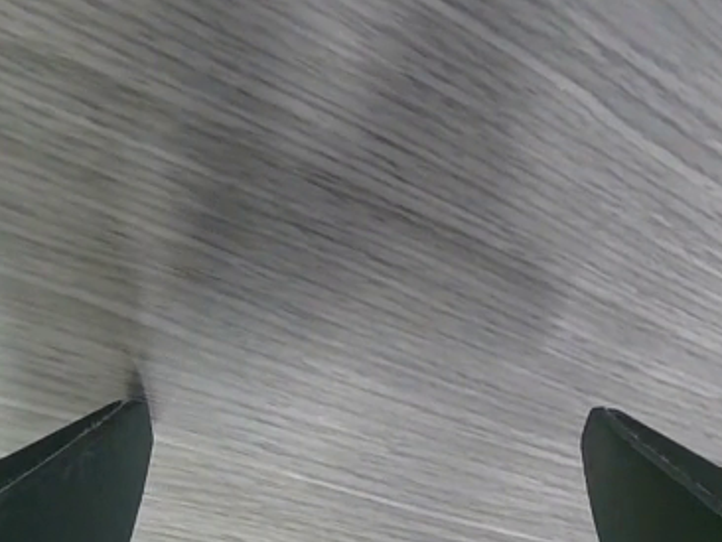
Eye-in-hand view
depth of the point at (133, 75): 5 inches
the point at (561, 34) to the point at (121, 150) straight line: 3 inches
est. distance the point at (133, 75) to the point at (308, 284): 2 inches
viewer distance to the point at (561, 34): 5 inches
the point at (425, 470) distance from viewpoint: 7 inches
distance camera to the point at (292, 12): 5 inches
